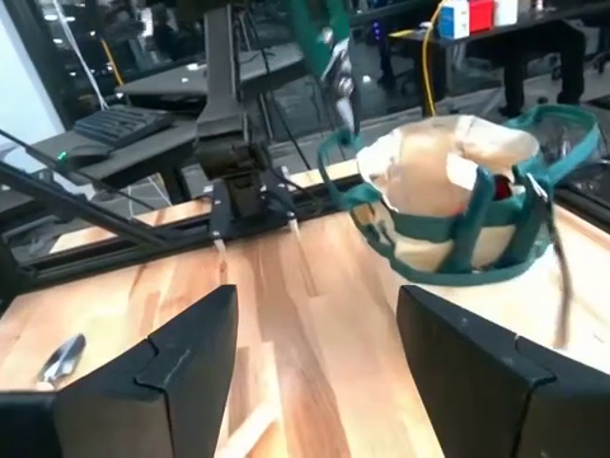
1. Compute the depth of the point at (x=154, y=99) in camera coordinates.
Approximately 113.8 cm
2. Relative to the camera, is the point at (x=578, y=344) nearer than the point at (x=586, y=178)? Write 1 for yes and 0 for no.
1
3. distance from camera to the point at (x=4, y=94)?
Approximately 299.5 cm
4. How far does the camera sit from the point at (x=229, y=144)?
Approximately 51.6 cm
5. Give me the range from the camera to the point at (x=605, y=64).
Approximately 336.5 cm
